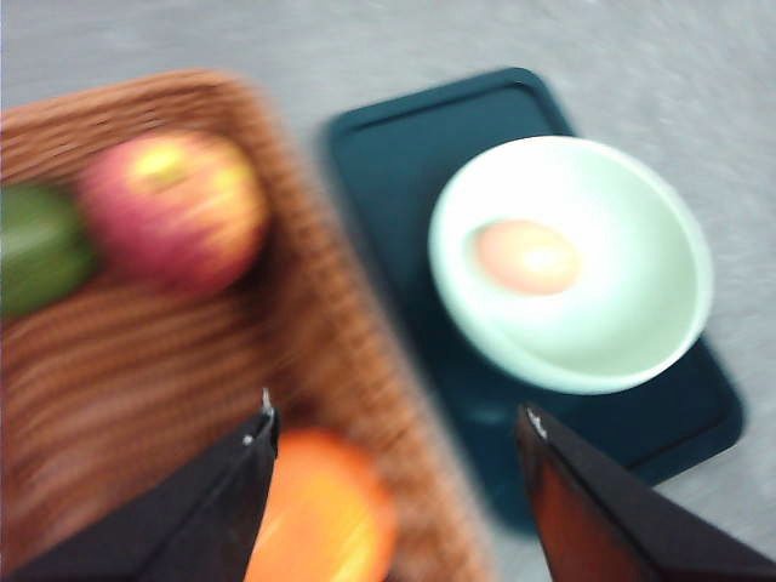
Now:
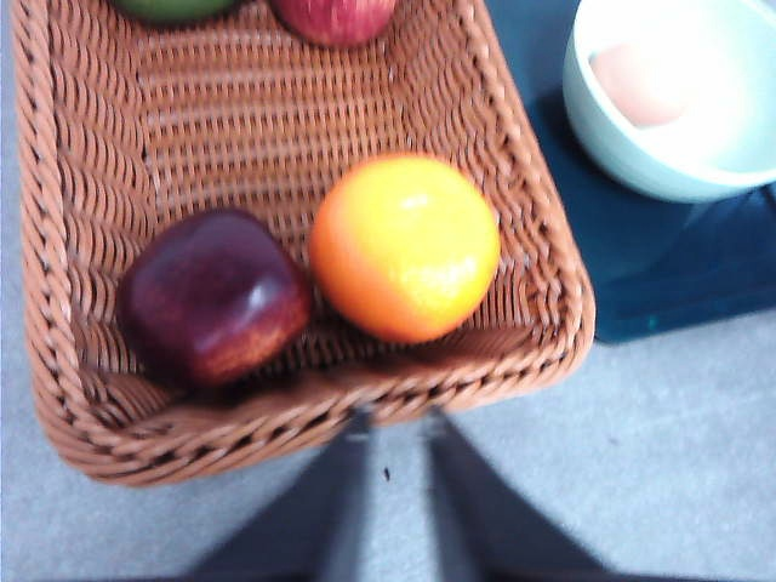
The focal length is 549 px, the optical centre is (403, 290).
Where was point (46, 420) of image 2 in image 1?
out of view
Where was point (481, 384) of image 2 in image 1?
out of view
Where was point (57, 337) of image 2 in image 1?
out of view
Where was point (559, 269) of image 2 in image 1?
[437, 552]
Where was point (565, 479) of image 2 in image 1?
out of view
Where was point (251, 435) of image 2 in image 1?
out of view
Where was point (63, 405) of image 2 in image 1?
out of view
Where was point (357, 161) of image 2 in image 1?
hidden
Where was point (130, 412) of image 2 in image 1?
out of view
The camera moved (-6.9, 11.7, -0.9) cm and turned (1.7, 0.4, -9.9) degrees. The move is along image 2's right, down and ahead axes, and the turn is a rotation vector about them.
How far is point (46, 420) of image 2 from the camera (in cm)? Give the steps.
In image 1: out of view, so can't triangulate
Depth: about 16.2 cm
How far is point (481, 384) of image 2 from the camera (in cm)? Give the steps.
In image 1: out of view, so can't triangulate
Depth: about 19.7 cm
